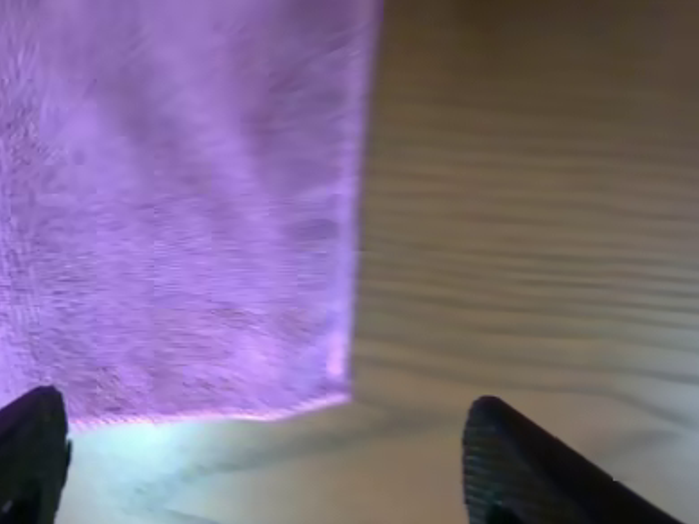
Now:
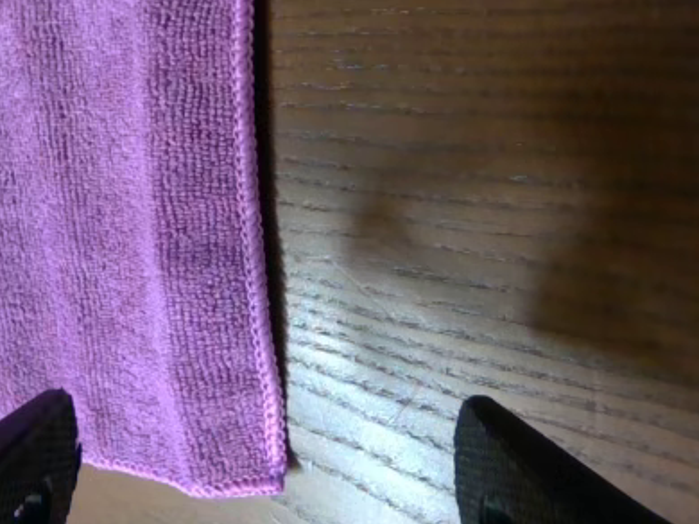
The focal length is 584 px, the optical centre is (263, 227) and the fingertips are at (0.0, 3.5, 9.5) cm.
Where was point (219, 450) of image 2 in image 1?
[296, 379]
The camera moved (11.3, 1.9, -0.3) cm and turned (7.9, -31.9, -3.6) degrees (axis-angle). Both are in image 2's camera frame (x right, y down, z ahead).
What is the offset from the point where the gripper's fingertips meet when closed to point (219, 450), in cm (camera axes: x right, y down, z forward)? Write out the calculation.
Same point in image 1: (296, 379)
Lens distortion: small
With the camera's turn undone = (296, 379) rotated by (-7.9, 31.9, 3.6) degrees = (671, 531)
Parallax in x = 671 - 219 = 452 px
Pixels from centre = 671 - 263 = 408 px
Depth = (focal length * move right - pixels from centre * move ahead) / parallax = (584 * 11.3 - 408 * (-0.3)) / 452 = (6599.2 - (-122.4)) / 452 = 6721.6 / 452 = 14.9 cm
Right of the camera = (x - centre x) * depth / focal length = (219 - 263) * 14.9 / 584 = -1.1 cm
Down from the camera = (y - centre y) * depth / focal length = (450 - 227) * 14.9 / 584 = 5.7 cm
From the fingertips = (right, down, depth) - fingertips = (-1.1, 5.7, 14.9) - (0.0, 3.5, 9.5) = (-1.1, 2.2, 5.4) cm
Between the fingers? no
